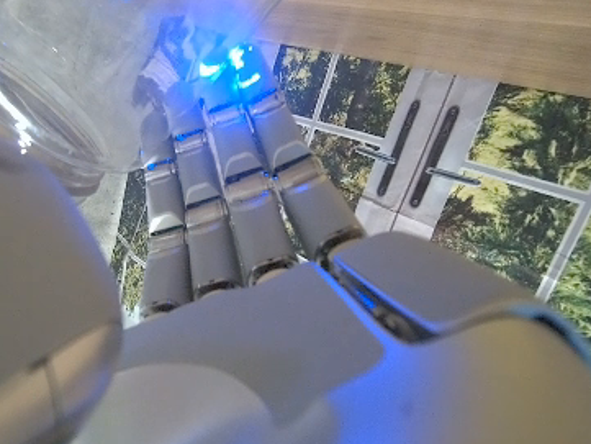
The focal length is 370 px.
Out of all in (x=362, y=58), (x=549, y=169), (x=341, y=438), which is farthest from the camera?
(x=362, y=58)

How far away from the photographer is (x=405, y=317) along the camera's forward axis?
0.07 meters

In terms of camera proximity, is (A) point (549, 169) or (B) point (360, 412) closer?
(B) point (360, 412)

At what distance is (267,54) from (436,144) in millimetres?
323

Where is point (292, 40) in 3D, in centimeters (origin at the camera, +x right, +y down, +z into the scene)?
(-0.9, -26.5, 58.9)

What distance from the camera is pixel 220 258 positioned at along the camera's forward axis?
108 millimetres

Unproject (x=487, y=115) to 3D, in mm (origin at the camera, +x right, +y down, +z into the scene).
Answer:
(214, -117, 498)

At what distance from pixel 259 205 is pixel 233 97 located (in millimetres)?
40

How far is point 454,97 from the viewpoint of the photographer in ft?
1.69

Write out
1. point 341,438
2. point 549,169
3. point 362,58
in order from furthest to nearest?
point 362,58, point 549,169, point 341,438

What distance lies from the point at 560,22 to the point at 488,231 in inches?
8.84

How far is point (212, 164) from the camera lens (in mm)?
122

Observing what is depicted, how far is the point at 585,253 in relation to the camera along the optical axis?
17.89 inches

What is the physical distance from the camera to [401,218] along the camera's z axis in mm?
537

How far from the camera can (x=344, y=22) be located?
451mm

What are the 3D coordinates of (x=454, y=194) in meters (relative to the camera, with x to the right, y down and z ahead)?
(0.183, -0.033, 0.509)

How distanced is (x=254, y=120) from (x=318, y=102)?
50.3 centimetres

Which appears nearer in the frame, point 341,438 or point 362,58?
point 341,438

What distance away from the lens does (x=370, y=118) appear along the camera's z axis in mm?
564

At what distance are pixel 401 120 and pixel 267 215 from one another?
47.3cm

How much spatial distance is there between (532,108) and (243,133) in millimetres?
453

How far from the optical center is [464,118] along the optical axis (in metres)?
0.51
